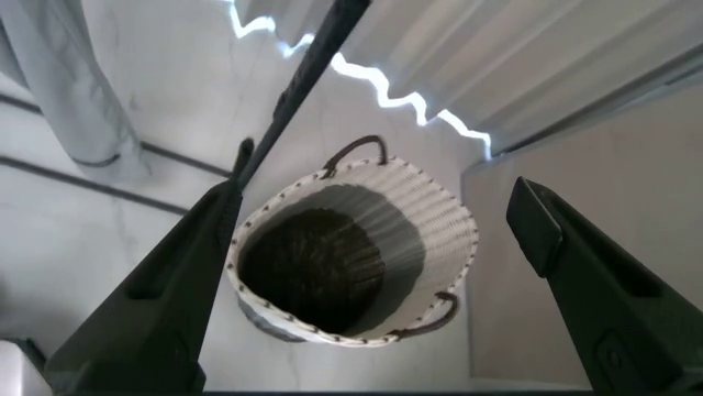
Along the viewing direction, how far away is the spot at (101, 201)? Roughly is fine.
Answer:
About 0.84 m.
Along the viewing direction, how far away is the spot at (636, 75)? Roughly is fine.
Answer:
About 1.14 m.
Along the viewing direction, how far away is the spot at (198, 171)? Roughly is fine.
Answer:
About 0.96 m.
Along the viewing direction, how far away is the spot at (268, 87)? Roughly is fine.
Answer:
About 1.14 m.
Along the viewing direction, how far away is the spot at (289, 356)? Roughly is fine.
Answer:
About 0.92 m.
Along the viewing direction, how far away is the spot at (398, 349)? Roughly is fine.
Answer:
About 1.07 m.
